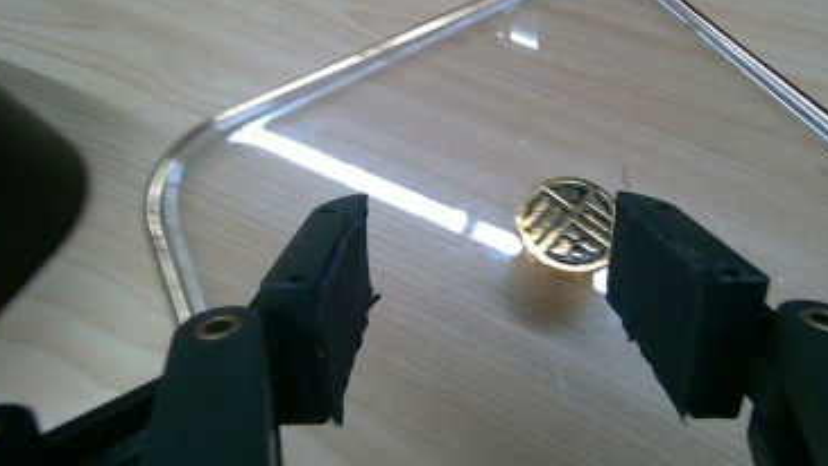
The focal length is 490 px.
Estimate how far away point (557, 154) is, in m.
0.198
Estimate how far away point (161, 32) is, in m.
0.247
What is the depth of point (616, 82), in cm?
21.5
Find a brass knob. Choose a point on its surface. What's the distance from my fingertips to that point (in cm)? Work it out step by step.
Where the fingertips would meet: at (488, 232), depth: about 11.2 cm
Brass knob: at (564, 220), depth: about 15.6 cm
Ahead = object depth - fingertip depth = 15.6 - 11.2 = 4.4 cm
Right of the fingertips: about 2.8 cm
Down from the fingertips: about 0.0 cm
Total distance = sqrt(ahead^2 + right^2 + down^2) = sqrt(4.4^2 + 2.8^2 + 0.0^2) = 5.2 cm
